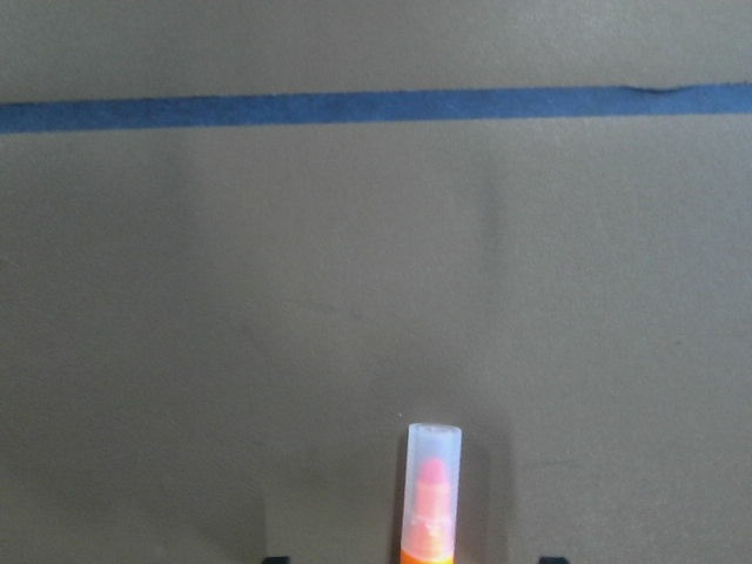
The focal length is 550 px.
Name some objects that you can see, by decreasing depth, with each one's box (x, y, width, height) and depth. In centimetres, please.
1. blue tape strip: [0, 83, 752, 51]; 17.8 cm
2. orange highlighter marker: [401, 423, 61, 141]; 16.4 cm

